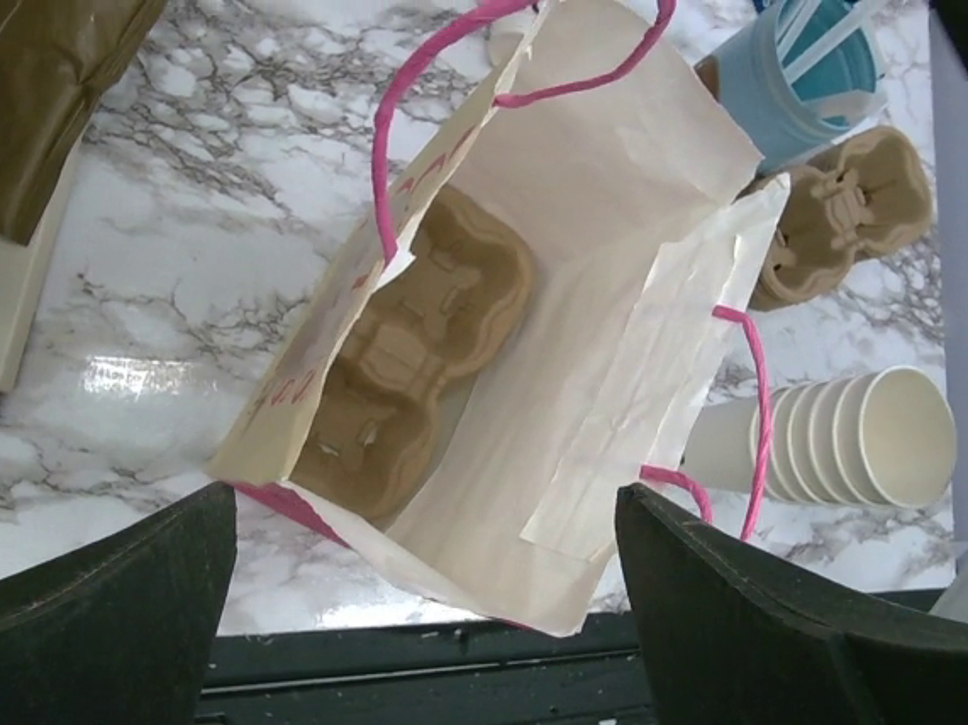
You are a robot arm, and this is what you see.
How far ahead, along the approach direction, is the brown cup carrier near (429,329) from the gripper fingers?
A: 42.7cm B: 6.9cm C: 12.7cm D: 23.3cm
D
